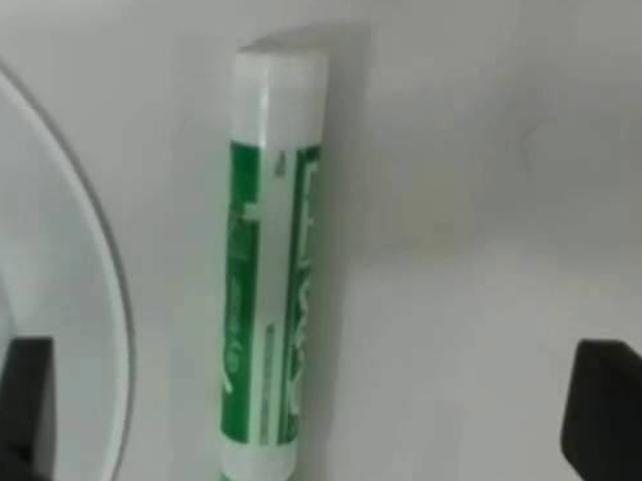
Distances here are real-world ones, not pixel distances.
need distance the point at (240, 390) to the point at (275, 127)
A rough figure will do. Approximately 6 cm.
What's the range from the camera to the point at (570, 131)? A rough figure will do. Approximately 21 cm.
Please report the distance between the lens and the point at (314, 420). A rough figure will do. Approximately 22 cm.
What is the depth value of the point at (225, 480)? A rough figure will do. Approximately 21 cm.
Could you estimate how far the point at (188, 47) is from the camera? A rough figure will do. Approximately 19 cm.
Estimate how far from the lens the point at (275, 127) is. A rough figure will do. Approximately 19 cm.
What is the distance between the camera and the point at (240, 390)? A rough figure will do. Approximately 20 cm.
